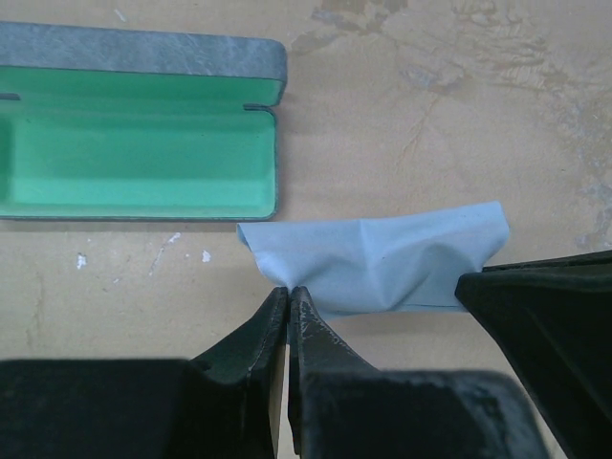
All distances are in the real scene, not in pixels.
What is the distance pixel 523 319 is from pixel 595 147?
0.211 m

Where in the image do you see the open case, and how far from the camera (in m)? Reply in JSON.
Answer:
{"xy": [143, 53], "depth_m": 0.146}

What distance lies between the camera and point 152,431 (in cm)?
3.0

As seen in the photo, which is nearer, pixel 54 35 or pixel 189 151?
pixel 54 35

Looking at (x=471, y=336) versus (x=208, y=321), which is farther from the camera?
(x=471, y=336)

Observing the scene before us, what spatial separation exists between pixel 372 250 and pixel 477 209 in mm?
55

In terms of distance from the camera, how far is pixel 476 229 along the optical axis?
0.556ft

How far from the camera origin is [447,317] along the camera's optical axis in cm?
24.5

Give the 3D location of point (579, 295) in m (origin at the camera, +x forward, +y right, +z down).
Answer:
(0.108, 0.079, 0.018)

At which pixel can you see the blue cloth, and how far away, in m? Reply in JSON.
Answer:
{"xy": [382, 258], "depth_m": 0.161}

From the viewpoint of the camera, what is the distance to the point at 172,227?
224 mm

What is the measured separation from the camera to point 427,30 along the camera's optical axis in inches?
10.01

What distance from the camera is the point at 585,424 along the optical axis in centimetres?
11.0

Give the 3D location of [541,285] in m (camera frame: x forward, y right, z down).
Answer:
(0.120, 0.075, 0.017)

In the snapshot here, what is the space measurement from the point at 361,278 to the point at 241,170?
11.2 cm

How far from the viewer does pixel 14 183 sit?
21.1cm

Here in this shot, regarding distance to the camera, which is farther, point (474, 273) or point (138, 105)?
point (138, 105)

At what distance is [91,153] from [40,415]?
225mm

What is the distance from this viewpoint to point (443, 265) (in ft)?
0.545
